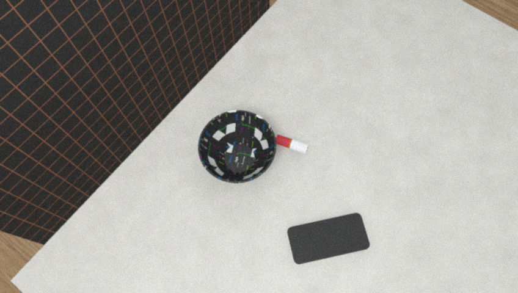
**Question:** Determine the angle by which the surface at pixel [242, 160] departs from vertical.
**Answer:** 90 degrees

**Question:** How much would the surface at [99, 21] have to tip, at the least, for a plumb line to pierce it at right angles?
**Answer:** 90 degrees

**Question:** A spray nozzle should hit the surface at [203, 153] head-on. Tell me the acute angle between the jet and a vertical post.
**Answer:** 68 degrees

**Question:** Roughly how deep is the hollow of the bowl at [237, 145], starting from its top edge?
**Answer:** 2.8 in

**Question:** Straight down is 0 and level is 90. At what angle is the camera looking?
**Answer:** 22 degrees

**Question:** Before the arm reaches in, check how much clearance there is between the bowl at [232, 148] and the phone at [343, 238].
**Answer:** 4.8 in

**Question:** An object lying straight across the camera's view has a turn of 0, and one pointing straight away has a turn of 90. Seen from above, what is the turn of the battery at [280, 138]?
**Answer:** 20 degrees

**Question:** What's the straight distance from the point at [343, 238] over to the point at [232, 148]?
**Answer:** 11.7 in

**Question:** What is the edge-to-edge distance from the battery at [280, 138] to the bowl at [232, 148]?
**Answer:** 1.3 in

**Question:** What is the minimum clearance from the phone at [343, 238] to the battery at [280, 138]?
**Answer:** 5.7 in

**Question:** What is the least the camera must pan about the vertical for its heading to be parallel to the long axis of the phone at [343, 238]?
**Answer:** 81 degrees

